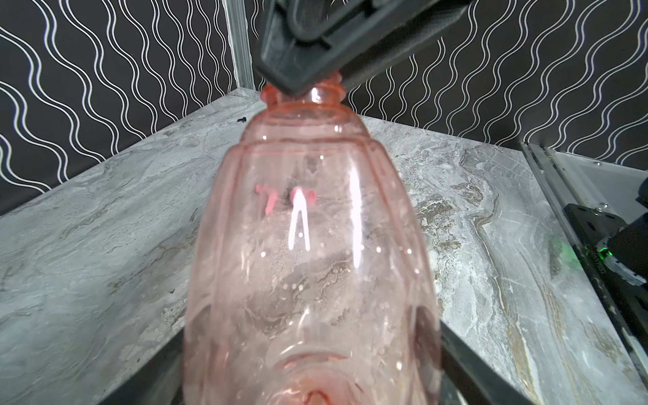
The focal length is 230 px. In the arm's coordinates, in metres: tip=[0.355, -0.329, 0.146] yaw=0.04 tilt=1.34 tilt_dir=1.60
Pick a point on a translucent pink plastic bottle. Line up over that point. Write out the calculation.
Translucent pink plastic bottle: at (343, 266)
Where the gripper would land: (319, 319)
Error right in the picture ≈ 0.005 m
Error up in the picture ≈ -0.002 m
Picture right, in the arm's axes = (cos(yaw), sin(yaw)) = (cos(0.04), sin(0.04)) = (0.999, 0.040)
Picture up, in the arm's axes = (-sin(yaw), cos(yaw)) = (-0.040, 0.999)
Move = error right · picture right + error up · picture up = 0.005 · (0.999, 0.040) + (-0.002) · (-0.040, 0.999) = (0.005, -0.002) m
Goal = tip + move = (0.355, -0.329) + (0.005, -0.002) = (0.360, -0.331) m
Distance to move = √(0.005² + (-0.002)²) = 0.005 m
Already lined up (within 0.02 m)? 0.005 < 0.02, so yes
